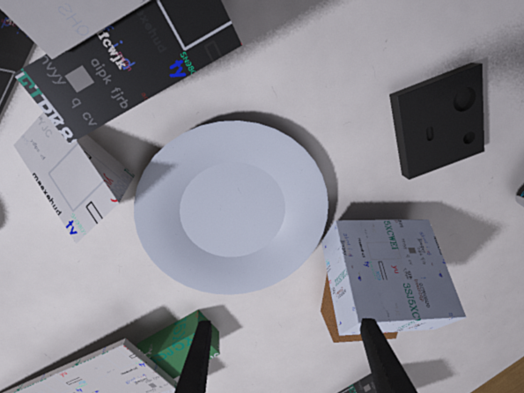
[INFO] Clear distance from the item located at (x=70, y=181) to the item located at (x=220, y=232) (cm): 0.6 centimetres
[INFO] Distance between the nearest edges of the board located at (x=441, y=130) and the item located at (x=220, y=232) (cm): 7.9 centimetres
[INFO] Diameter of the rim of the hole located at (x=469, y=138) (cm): 1.2 centimetres
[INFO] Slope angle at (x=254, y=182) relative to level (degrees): 0°
